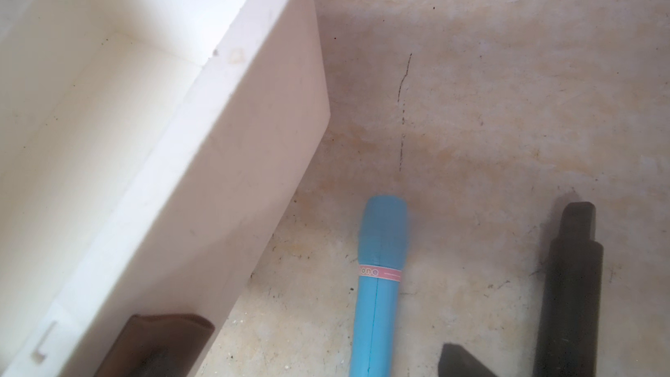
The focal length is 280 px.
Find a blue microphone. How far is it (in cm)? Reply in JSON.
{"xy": [393, 238], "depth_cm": 24.7}
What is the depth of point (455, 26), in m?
0.343
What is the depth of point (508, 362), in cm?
23.0
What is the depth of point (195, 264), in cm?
10.5
